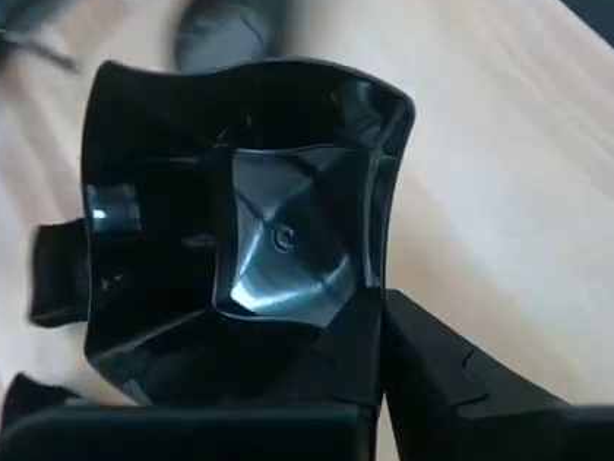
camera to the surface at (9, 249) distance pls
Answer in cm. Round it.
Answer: 51
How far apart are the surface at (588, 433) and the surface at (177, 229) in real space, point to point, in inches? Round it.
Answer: 4
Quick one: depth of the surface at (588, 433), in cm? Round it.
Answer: 3
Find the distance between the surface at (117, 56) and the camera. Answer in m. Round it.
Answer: 0.50
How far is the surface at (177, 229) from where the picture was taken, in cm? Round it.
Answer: 13
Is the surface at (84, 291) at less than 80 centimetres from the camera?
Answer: Yep
